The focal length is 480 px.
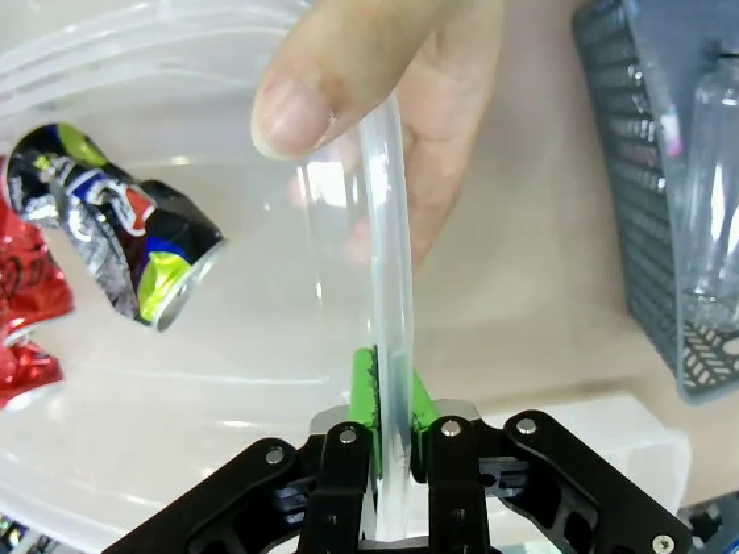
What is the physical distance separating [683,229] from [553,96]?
0.541 feet

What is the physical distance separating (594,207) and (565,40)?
138 mm

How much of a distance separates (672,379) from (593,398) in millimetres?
90

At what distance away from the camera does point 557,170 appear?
0.355 m

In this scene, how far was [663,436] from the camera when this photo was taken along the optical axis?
325 millimetres

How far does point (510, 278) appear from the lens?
38.9 centimetres

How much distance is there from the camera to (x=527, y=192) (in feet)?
1.193

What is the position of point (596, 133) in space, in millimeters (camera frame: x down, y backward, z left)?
(-115, -342, -182)

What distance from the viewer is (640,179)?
0.949 ft

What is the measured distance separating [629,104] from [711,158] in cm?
13.8

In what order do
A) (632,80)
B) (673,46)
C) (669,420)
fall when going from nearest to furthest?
(632,80) < (673,46) < (669,420)

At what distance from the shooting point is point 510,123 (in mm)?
347

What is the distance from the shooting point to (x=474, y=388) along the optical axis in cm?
42.6

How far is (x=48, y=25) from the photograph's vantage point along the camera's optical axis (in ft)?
1.144

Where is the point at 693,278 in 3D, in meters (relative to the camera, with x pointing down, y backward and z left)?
(0.002, -0.368, -0.296)

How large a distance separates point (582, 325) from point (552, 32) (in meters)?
0.251

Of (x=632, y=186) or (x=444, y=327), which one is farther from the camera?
(x=444, y=327)

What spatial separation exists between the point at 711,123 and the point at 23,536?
2545 millimetres

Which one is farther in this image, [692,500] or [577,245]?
[692,500]

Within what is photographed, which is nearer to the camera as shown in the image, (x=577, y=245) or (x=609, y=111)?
(x=609, y=111)

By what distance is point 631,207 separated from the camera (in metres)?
0.321

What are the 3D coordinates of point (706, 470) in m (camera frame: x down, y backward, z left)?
(0.237, -0.444, -0.409)

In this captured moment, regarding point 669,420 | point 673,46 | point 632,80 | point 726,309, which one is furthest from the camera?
point 669,420
